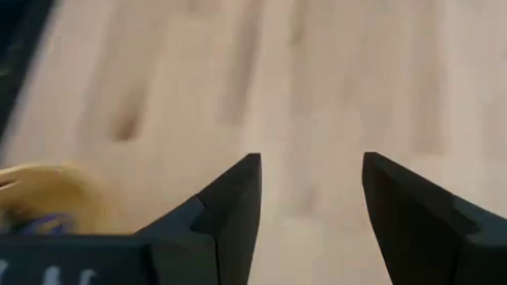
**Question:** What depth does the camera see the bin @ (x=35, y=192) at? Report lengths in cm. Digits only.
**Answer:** 23.5

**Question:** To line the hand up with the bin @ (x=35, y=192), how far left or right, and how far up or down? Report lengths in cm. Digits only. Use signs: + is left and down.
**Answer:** [18.1, 8.2]

